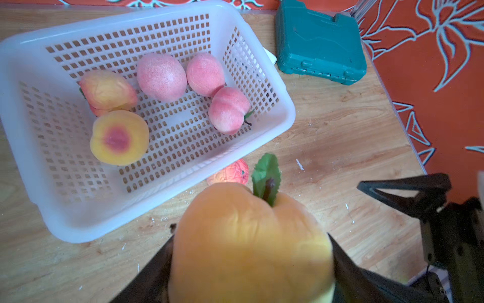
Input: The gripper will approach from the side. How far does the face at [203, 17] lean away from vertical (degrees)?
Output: 11
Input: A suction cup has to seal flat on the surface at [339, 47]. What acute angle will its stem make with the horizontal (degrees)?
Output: 90
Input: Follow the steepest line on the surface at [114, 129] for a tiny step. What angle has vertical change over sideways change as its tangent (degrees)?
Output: 19
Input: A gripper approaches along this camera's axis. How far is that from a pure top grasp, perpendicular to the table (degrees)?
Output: 20
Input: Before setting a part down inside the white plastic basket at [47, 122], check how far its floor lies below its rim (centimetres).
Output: 9.8
